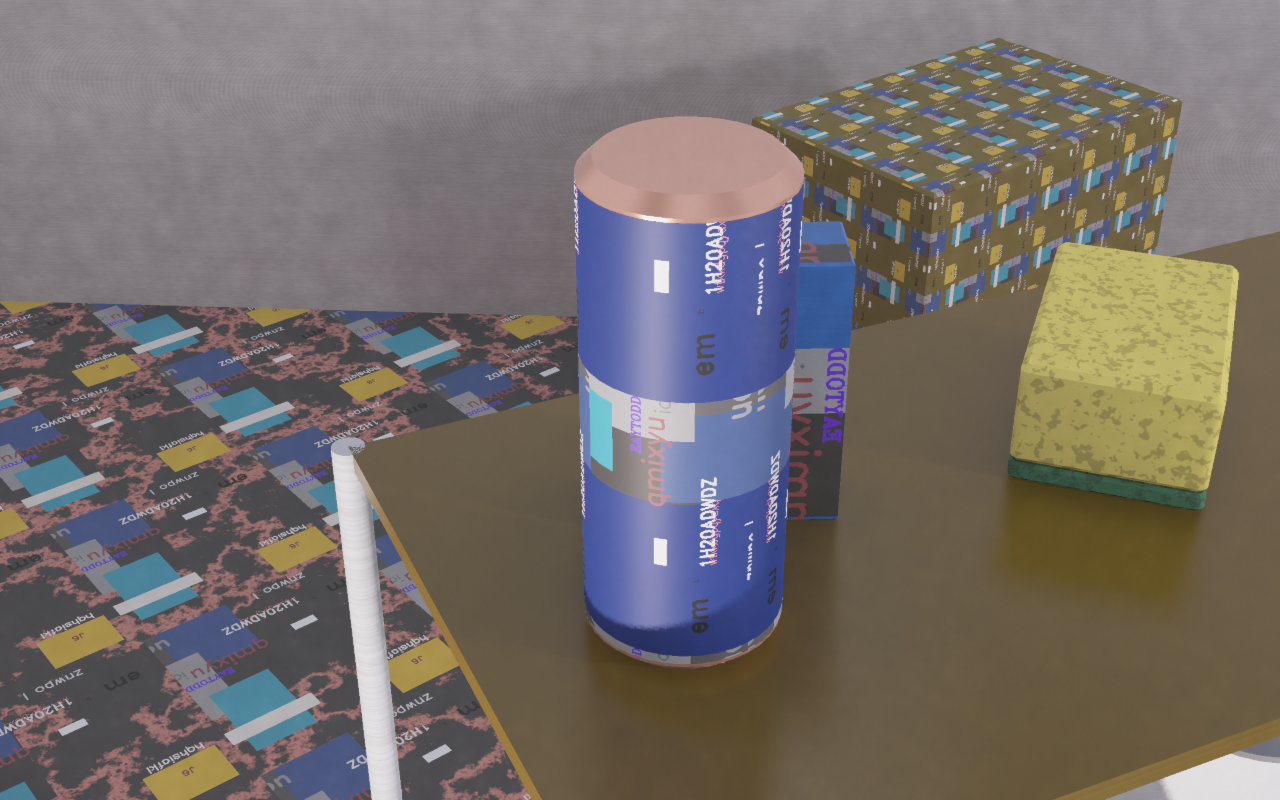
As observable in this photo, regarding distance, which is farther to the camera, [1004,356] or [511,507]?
[1004,356]

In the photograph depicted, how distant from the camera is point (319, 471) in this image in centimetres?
293.5

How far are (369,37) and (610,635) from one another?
9.294ft

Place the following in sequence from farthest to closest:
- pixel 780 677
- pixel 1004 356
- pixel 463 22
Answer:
1. pixel 463 22
2. pixel 1004 356
3. pixel 780 677

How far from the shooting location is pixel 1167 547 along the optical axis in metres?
0.48

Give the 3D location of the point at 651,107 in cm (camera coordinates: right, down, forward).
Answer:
(2.2, -54.9, 316.6)

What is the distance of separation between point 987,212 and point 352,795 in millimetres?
1155

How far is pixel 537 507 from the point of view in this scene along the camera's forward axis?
0.50 m

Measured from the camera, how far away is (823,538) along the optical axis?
0.48 meters

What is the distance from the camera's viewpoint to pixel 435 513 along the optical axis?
1.629 feet

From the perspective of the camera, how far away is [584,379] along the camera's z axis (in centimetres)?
40.7

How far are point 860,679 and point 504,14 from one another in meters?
2.78

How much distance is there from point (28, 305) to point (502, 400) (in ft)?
3.50

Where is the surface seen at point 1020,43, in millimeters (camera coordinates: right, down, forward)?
(690, -646, 3058)

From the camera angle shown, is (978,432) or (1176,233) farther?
(1176,233)

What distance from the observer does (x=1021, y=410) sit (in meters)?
0.50

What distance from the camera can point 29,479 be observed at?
9.566 feet

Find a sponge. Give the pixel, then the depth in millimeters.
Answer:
(1126,375), 486 millimeters
